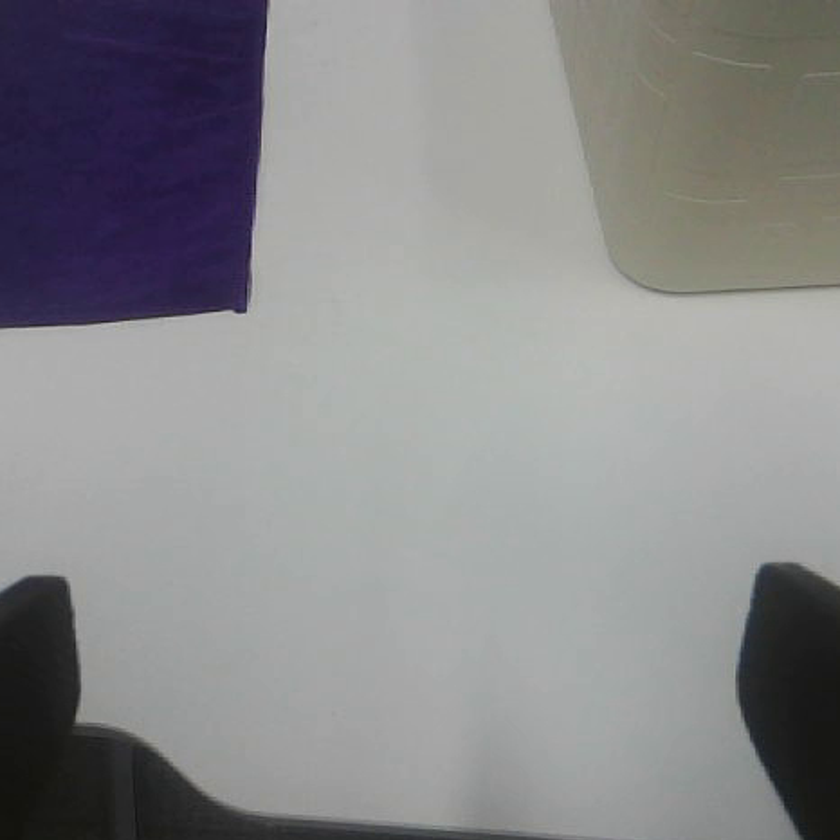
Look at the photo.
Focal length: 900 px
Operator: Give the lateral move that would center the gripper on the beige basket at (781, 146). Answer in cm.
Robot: right: 14.7 cm
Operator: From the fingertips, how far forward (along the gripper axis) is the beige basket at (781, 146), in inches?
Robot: 9.8 in
